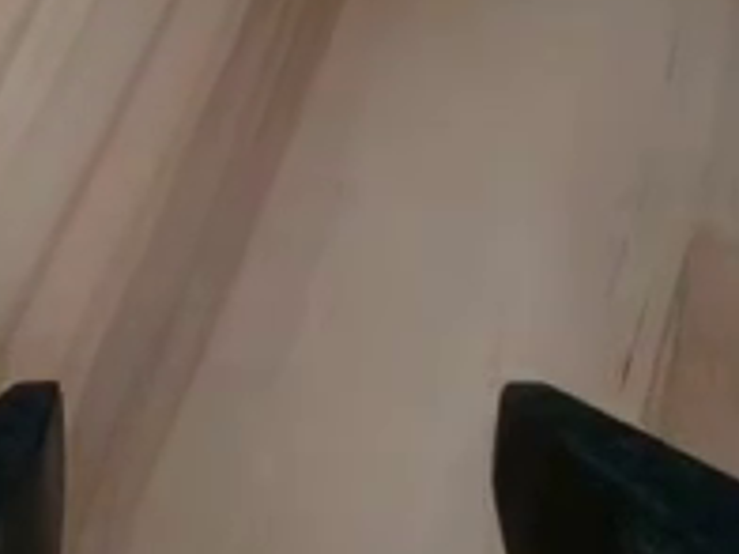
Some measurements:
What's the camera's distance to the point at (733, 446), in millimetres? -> 316 mm.
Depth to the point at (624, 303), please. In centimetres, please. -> 33.2 cm.
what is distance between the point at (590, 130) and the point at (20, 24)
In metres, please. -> 0.171 m.
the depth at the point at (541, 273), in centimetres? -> 33.4 cm.
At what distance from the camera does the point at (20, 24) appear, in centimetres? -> 35.9 cm.
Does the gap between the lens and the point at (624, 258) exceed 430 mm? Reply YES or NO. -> NO.
